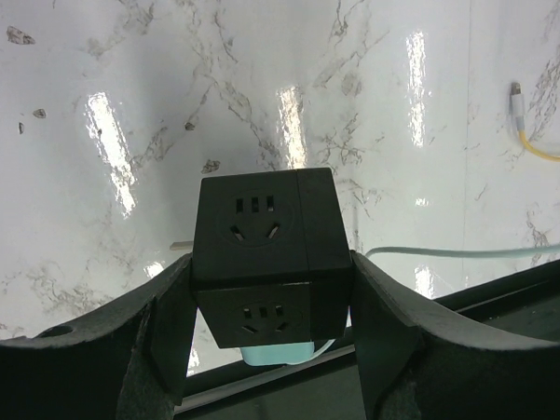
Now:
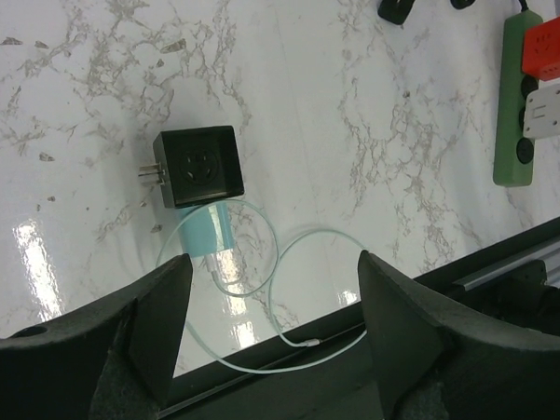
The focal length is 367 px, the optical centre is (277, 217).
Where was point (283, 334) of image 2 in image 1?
hidden
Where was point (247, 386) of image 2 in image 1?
[324, 376]
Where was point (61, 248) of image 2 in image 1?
[64, 193]
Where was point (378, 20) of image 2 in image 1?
out of view
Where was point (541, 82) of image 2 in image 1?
out of view
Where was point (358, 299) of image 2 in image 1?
[494, 277]
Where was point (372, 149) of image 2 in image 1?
out of view
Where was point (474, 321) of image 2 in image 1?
on the gripper
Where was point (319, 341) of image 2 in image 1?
hidden
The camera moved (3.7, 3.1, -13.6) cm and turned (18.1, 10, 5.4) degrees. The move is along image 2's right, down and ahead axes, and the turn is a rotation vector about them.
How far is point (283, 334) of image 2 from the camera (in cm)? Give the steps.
Same point in image 1: hidden, so can't triangulate
Depth by eye ≈ 38.7 cm
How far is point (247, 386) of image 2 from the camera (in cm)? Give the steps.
Same point in image 1: (324, 376)
Lens distortion: small
Corrected for the turn = (324, 376) rotated by (-18.1, -10, -5.4) degrees = (287, 535)
Parallax in y = 535 − 386 = 149 px
Pixels from centre = 535 − 217 = 318 px
Depth = (focal length × move down − pixels from centre × move ahead) / parallax = (367 × 3.1 − 318 × (-13.6)) / 149 = (1137.7 − (-4324.8)) / 149 = 5462.5 / 149 = 36.7 cm
